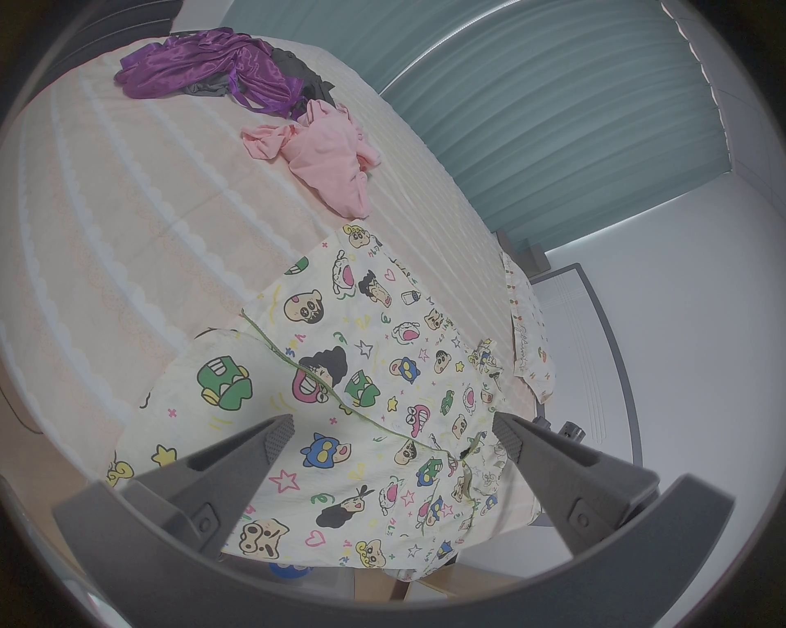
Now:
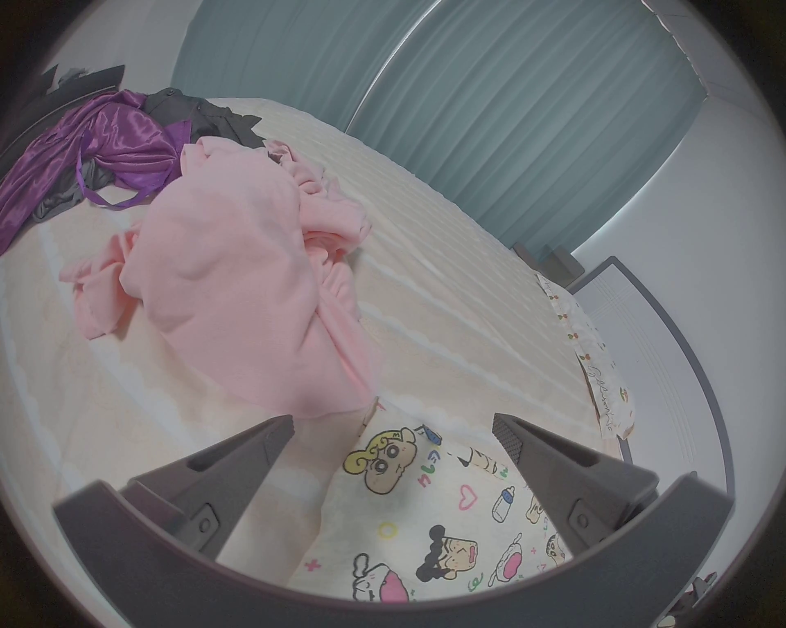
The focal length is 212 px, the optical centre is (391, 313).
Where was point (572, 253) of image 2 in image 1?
[546, 252]
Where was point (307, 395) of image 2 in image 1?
[345, 197]
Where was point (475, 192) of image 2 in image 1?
[476, 175]
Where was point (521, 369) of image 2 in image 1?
[447, 272]
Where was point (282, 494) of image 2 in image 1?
[324, 226]
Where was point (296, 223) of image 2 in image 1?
[355, 149]
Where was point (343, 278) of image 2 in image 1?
[364, 176]
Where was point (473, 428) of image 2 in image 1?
[403, 263]
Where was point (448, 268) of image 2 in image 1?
[419, 205]
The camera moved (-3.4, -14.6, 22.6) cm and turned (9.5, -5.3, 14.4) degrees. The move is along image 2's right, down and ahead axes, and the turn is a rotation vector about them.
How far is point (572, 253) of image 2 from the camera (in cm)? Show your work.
Same point in image 1: (546, 252)
Lens distortion: too large to triangulate
Estimated depth ~ 120.6 cm
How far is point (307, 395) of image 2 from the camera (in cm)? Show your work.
Same point in image 1: (345, 197)
Lens distortion: too large to triangulate
Estimated depth ~ 9.7 cm
